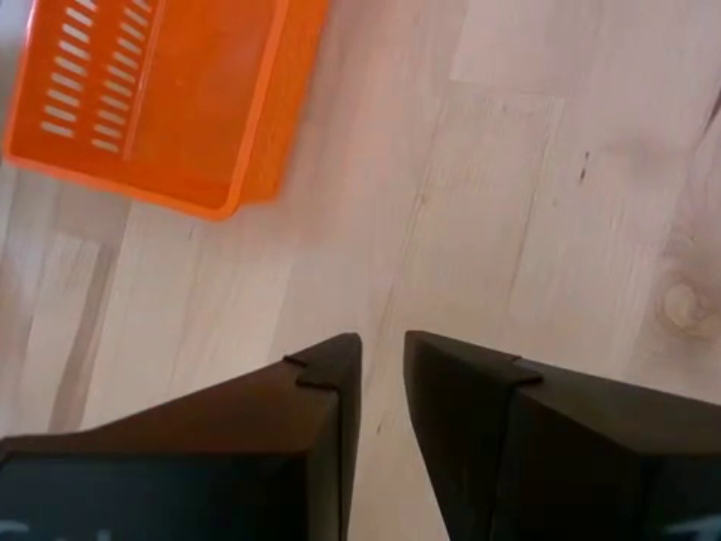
The z-distance from the camera to point (410,119) is 217 millimetres.
The range from the camera to point (431,199) is 210 millimetres.
Point (410,119) lies at a distance from point (431,199) of about 38 millimetres.
The straight-line distance between point (379,439) and point (621,72) is 180 millimetres.
Measured in 3D, the distance from point (601,26) to point (292,373) is 211 millimetres.
When point (621,72) and point (242,84) are compared by camera distance, the farther is point (242,84).
Looking at point (292,373) and point (379,439), what sits nearer the lens is point (292,373).
